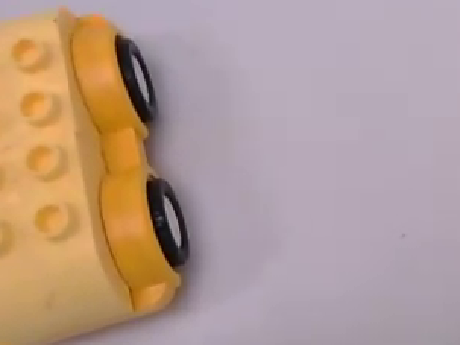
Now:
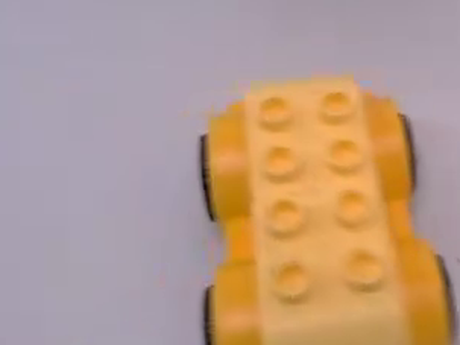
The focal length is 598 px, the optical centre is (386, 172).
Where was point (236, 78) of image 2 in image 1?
out of view
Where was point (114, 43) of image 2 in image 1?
out of view
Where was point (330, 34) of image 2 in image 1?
out of view
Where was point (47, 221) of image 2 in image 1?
out of view
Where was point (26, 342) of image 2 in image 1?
out of view
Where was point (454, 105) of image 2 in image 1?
[207, 10]
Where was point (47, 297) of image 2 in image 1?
out of view
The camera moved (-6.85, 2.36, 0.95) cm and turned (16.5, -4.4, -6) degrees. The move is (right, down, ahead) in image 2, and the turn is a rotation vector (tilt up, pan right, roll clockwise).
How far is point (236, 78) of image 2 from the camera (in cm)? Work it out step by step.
Same point in image 1: out of view, so can't triangulate
Depth by eye ≈ 21.5 cm
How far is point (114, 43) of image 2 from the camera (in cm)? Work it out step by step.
Same point in image 1: out of view, so can't triangulate
Depth by eye ≈ 22.1 cm
